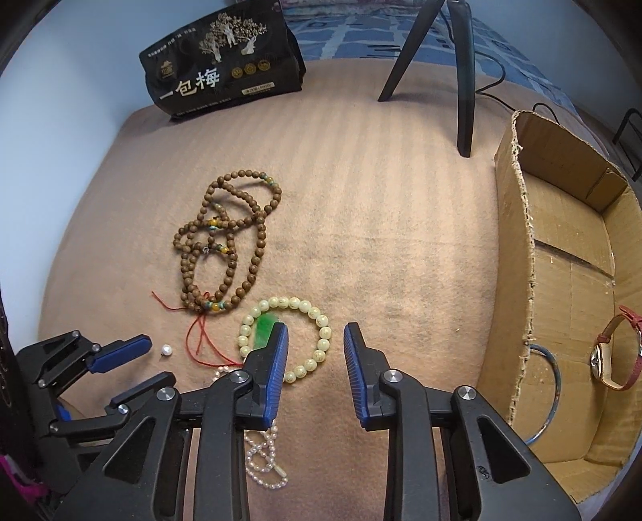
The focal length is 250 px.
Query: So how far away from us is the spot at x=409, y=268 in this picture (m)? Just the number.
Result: 0.155
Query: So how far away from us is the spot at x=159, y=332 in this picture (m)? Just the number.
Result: 0.175
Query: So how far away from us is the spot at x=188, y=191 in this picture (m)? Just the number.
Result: 0.233
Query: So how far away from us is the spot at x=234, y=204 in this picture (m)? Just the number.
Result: 0.208
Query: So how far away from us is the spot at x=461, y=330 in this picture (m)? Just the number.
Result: 0.132
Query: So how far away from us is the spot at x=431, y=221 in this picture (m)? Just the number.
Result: 0.165
